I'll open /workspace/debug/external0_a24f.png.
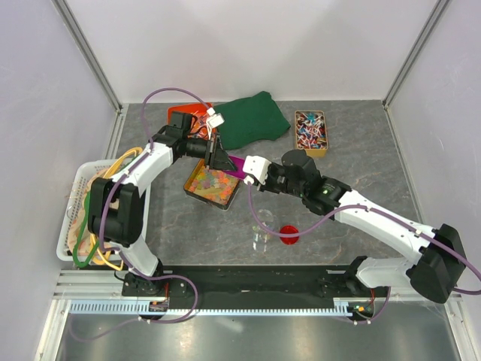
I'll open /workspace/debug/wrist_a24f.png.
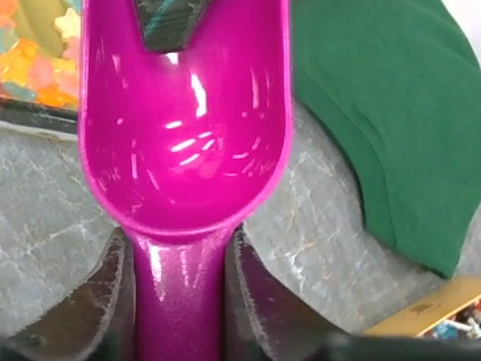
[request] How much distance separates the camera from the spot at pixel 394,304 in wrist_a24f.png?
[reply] Roughly 47.8 cm.
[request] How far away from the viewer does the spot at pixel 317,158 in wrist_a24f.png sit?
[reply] Roughly 45.5 cm.
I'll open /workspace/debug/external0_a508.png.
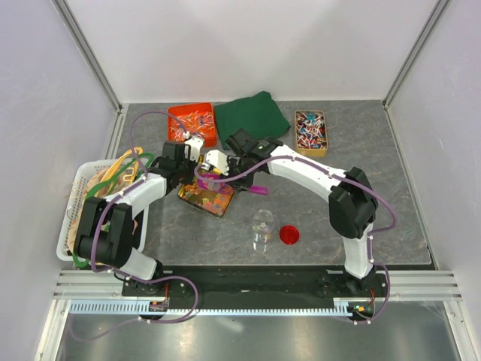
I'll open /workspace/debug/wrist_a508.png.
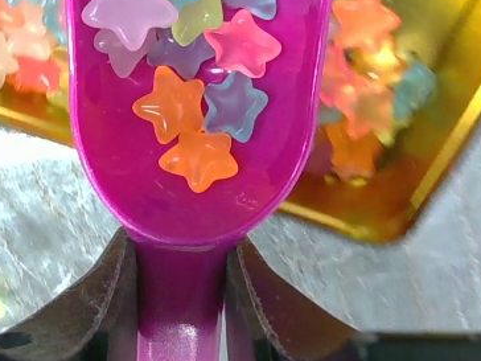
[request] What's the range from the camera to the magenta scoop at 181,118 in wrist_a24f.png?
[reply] Roughly 16.1 cm.
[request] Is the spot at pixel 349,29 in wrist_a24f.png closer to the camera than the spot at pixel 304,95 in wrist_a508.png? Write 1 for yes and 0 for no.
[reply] 0
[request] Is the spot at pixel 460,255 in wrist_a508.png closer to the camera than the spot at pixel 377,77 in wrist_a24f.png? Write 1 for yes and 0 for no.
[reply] 1
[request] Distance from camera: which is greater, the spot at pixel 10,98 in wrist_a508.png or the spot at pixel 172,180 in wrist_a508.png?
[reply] The spot at pixel 10,98 in wrist_a508.png.
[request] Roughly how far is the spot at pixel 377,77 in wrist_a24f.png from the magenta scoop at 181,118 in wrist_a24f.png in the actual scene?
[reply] Roughly 36.2 cm.
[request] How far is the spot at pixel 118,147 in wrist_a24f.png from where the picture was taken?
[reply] Roughly 14.9 cm.
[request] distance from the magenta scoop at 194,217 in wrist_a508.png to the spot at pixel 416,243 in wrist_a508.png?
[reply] Roughly 17.5 cm.
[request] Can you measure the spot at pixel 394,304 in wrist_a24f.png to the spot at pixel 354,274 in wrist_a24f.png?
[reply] Roughly 5.3 cm.
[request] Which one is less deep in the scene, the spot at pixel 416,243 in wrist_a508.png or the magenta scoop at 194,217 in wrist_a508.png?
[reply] The magenta scoop at 194,217 in wrist_a508.png.
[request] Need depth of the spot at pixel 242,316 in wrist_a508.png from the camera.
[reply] Roughly 9.0 cm.
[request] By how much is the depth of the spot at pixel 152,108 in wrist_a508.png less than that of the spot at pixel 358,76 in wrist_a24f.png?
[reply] 35.6 cm.
